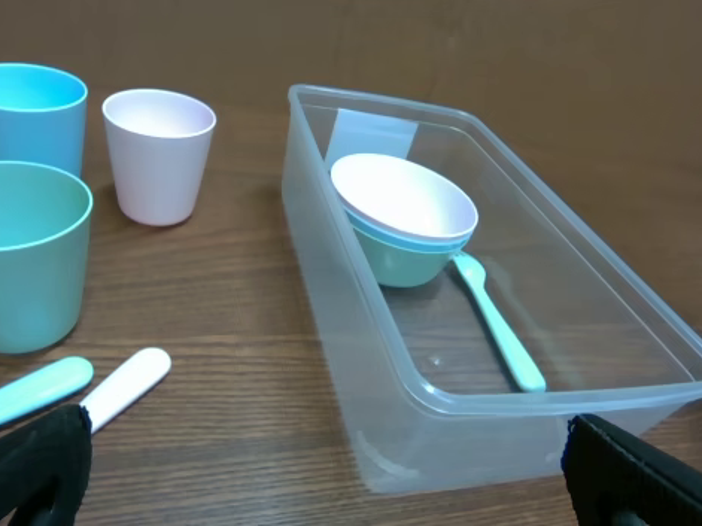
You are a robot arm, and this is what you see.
Please determine the vector pointing from the gripper's fingertips to the white cup, with components in centimetres along the camera axes (x right, y down, z forward).
Answer:
-13.2, -13.9, 27.6
